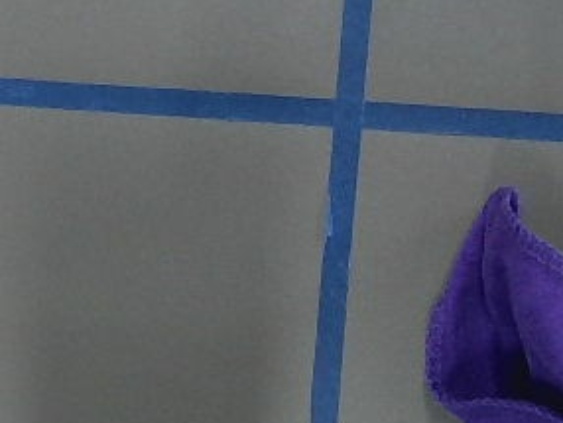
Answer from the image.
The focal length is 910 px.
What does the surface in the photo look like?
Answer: It is a plain, flat grey surface with strips of tape stuck across it.
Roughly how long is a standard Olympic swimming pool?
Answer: 50 metres
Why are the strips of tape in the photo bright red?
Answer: The strips of tape are blue, not red.
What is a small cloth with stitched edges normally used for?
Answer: It is normally used for wiping or drying things.
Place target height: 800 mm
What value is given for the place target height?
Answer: 800 mm
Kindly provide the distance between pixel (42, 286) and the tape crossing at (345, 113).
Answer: Around 12.8 centimetres
